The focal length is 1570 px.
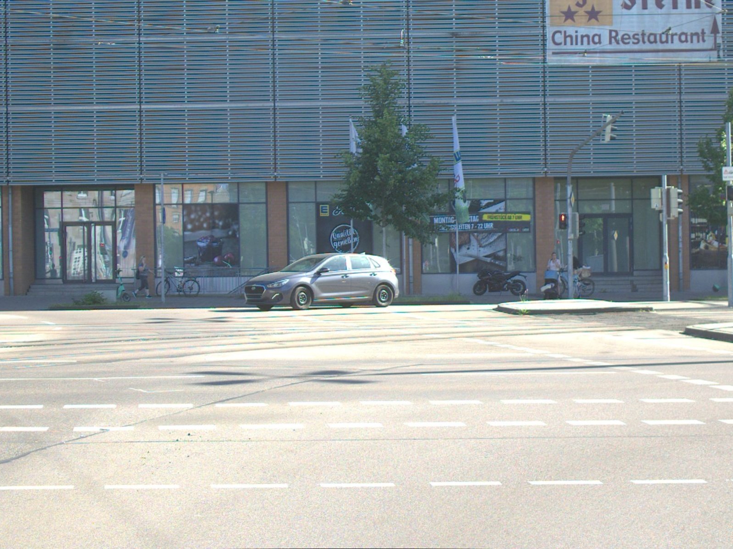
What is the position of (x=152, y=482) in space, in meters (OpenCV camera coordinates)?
(-1.40, 1.36, 10.31)

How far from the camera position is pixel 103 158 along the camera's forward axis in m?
62.7

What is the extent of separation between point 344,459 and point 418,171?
4283 centimetres

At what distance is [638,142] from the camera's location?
2447 inches

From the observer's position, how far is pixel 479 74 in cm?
6235

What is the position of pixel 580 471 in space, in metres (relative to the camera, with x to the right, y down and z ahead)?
(1.48, 1.35, 10.88)

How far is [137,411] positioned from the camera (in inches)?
572

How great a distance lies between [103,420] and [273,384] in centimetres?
349

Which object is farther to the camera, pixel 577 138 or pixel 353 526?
pixel 577 138

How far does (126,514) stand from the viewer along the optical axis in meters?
9.05

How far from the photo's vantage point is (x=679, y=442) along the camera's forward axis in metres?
12.5

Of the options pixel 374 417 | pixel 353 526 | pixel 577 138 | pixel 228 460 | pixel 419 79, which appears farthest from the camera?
pixel 577 138

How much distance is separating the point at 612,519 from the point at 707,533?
608mm

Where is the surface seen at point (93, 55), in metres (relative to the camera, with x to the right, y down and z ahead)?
(-10.91, -8.74, 62.67)

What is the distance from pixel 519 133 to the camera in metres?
62.2

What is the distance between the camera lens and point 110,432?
12940 millimetres

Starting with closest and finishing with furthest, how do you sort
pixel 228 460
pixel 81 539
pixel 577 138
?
pixel 81 539 < pixel 228 460 < pixel 577 138

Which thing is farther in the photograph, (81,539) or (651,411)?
(651,411)

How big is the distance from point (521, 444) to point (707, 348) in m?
11.3

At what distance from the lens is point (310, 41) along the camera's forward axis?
2455 inches

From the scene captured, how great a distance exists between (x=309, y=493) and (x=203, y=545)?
75.4 inches

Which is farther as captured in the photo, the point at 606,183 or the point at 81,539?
the point at 606,183

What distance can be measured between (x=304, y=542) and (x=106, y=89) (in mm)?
55884
